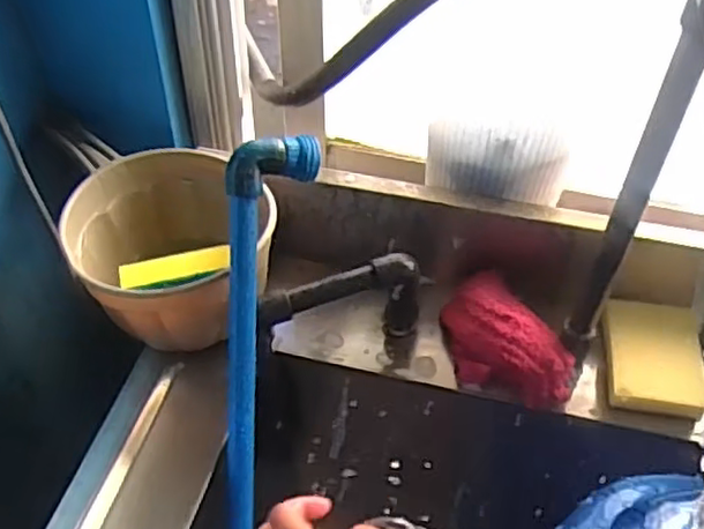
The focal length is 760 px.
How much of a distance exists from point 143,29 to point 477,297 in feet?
1.187

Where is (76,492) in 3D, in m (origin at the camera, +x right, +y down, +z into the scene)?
(-0.210, 0.174, 0.576)

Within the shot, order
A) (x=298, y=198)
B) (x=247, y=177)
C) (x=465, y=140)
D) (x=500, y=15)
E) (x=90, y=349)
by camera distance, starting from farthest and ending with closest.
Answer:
(x=90, y=349) > (x=500, y=15) > (x=298, y=198) > (x=465, y=140) > (x=247, y=177)

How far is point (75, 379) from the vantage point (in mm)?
872

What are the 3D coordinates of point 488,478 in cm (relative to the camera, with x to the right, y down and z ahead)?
(14.5, 22.7, 80.3)

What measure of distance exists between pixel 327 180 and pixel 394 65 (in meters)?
0.197

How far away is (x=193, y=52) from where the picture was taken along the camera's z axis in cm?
68.6

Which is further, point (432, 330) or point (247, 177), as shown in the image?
point (432, 330)

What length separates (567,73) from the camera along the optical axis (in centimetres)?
79.1

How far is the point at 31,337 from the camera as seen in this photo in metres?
0.791

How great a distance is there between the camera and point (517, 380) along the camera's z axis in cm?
61.9

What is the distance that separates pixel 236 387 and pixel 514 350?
22.7cm

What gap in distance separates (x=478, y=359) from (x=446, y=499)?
0.715ft

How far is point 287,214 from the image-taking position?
0.703 metres

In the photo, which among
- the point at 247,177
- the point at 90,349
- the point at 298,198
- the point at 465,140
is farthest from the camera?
the point at 90,349

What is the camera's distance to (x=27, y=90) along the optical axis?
0.712 meters

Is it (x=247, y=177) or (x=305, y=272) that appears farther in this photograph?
(x=305, y=272)

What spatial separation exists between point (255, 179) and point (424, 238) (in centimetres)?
21.4

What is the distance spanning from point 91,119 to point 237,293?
0.909 ft

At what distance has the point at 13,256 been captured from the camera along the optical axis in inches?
28.79

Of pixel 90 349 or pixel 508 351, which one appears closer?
pixel 508 351

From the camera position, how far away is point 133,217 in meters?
0.695

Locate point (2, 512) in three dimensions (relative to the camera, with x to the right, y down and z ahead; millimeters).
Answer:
(-367, 260, 793)
